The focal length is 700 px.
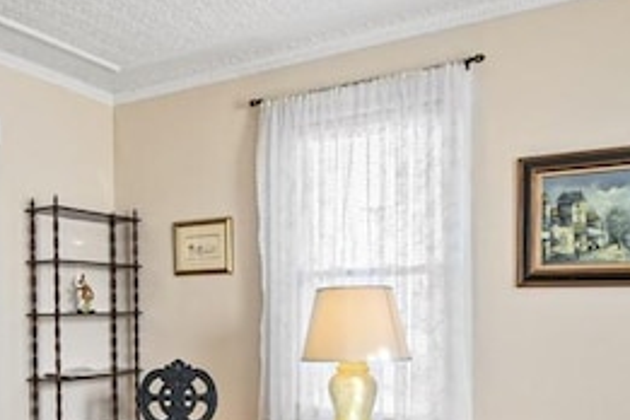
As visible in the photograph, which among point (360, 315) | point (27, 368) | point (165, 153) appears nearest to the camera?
point (360, 315)

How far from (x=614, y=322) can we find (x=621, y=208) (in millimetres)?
493

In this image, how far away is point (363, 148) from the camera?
152 inches

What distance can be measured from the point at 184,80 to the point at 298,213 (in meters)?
1.20

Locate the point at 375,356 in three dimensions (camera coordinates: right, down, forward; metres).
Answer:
(0.24, 0.64, 3.09)

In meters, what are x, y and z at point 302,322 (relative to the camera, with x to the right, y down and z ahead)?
(-0.08, 0.63, 3.90)

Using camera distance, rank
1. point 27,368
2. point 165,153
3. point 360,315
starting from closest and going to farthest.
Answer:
point 360,315
point 27,368
point 165,153

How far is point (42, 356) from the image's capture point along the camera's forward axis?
3.90 m

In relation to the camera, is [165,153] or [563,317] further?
[165,153]

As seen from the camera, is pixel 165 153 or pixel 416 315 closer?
pixel 416 315

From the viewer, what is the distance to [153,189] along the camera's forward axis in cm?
450

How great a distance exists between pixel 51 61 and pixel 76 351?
1753mm

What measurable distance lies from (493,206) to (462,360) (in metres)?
0.75

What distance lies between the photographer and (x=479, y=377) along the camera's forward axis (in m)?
3.53

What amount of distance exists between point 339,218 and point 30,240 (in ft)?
5.78

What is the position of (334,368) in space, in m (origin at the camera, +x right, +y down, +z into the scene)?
(0.09, 0.85, 3.79)

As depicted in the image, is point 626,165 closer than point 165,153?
Yes

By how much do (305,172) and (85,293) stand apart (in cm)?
155

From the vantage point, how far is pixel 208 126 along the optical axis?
172 inches

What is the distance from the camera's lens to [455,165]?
143 inches

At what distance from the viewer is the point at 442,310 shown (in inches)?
140

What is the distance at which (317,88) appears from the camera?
4.09 meters

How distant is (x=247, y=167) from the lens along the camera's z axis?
4.24 metres
